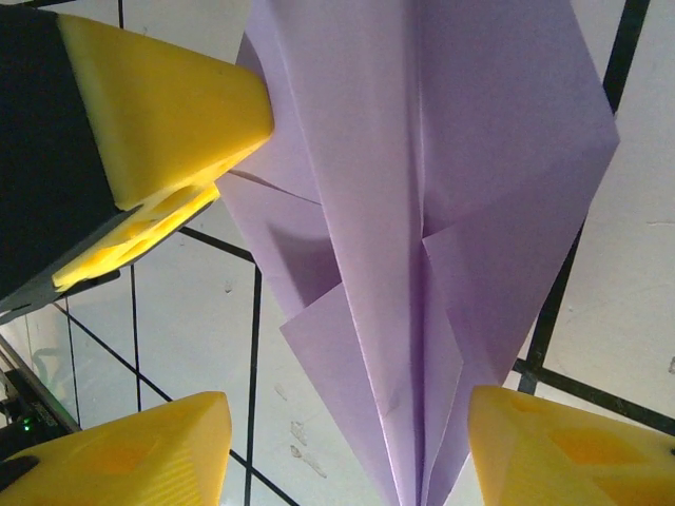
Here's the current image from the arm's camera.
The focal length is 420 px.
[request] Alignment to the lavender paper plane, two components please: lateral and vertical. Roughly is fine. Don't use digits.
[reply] one centimetre to the right and four centimetres up
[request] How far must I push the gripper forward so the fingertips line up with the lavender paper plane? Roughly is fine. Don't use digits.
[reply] three centimetres
